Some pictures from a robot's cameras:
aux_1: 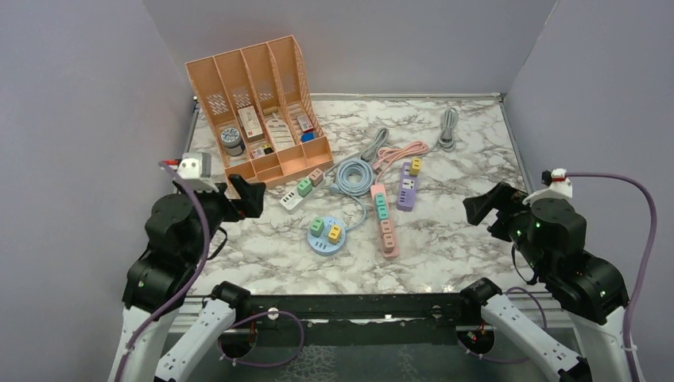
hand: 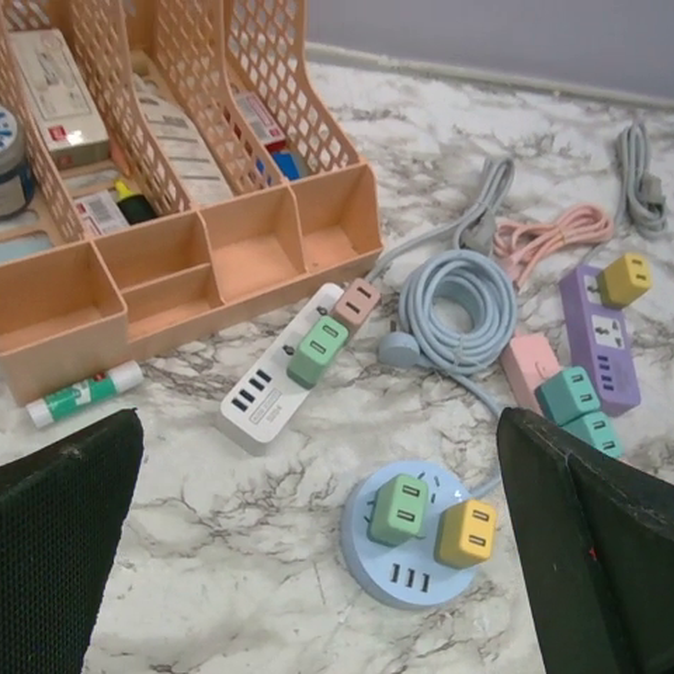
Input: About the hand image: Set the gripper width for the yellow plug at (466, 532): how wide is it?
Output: 4.2 centimeters
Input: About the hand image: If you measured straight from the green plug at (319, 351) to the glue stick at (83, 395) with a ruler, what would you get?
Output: 17.4 centimeters
